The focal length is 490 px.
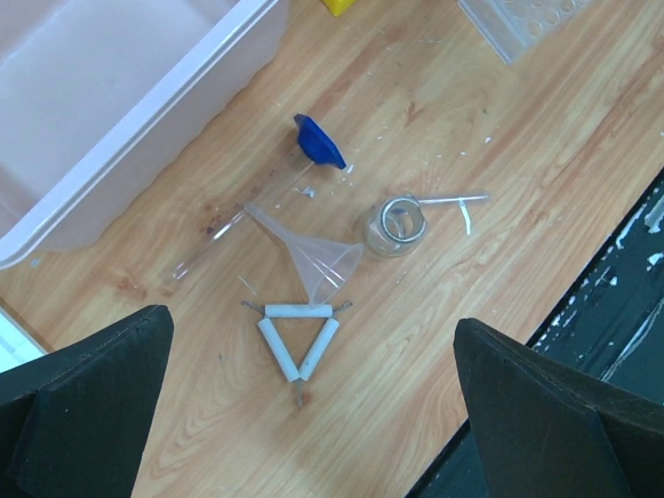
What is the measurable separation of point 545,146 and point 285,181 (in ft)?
0.77

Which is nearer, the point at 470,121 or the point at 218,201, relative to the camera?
the point at 218,201

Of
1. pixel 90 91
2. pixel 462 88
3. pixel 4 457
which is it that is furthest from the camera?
pixel 462 88

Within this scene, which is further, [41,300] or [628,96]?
[628,96]

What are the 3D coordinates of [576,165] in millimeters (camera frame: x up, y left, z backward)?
(75, -217, -448)

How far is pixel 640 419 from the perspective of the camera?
75mm

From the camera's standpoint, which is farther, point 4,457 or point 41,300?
point 41,300

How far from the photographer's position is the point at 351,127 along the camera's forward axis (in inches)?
17.00

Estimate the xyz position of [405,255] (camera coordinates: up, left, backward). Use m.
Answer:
(-0.006, -0.061, -0.423)

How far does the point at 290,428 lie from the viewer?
39.8cm

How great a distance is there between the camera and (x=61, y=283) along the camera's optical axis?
393mm

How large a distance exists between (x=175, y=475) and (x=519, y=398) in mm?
361

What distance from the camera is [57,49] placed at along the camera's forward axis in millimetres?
411

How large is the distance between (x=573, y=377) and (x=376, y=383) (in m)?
0.32

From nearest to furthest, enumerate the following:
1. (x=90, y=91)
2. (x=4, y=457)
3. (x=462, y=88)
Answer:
1. (x=4, y=457)
2. (x=90, y=91)
3. (x=462, y=88)

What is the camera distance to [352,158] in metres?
0.43

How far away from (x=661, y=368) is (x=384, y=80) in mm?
346

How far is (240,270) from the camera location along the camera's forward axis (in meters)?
0.41

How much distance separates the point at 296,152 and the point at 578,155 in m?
0.25

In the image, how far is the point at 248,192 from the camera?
41.6cm

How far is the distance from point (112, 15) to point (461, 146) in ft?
1.06

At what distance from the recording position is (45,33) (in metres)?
0.41

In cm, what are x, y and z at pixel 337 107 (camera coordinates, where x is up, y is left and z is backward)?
(12.3, -0.4, -43.3)
